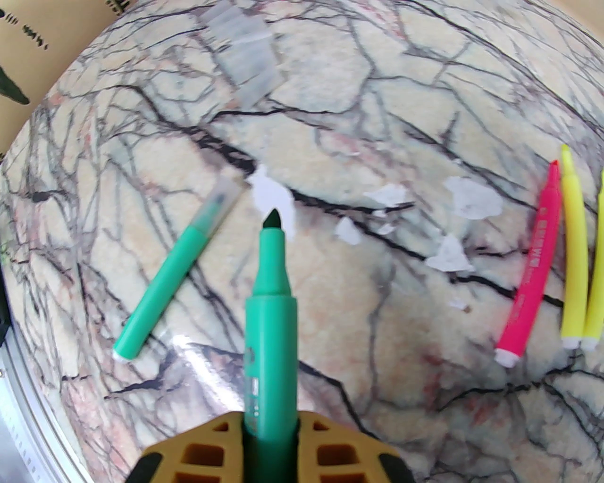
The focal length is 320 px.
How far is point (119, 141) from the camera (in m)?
0.248
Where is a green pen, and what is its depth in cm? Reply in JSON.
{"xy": [271, 307], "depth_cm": 7.8}
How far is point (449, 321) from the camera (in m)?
0.132
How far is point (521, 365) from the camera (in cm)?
11.0
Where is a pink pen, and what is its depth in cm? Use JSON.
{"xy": [510, 347], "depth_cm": 10.6}
